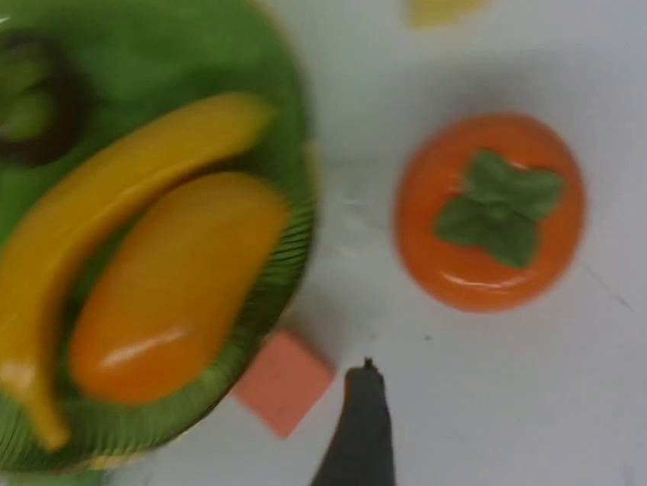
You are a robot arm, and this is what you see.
- range to the spot at pixel x=307, y=305: 14in.
- sensor-to-spot at pixel x=37, y=338 distance: 13in.
- the spot at pixel x=524, y=42 depth (from camera): 14in.
- camera depth of the spot at pixel x=146, y=70: 14in.
- Distance (the spot at pixel x=524, y=42, the spot at pixel x=326, y=120): 4in.
- true distance the spot at pixel x=37, y=338 to the spot at pixel x=369, y=4: 9in.
- Euclidean the spot at pixel x=146, y=70–the spot at pixel x=307, y=305: 6in.
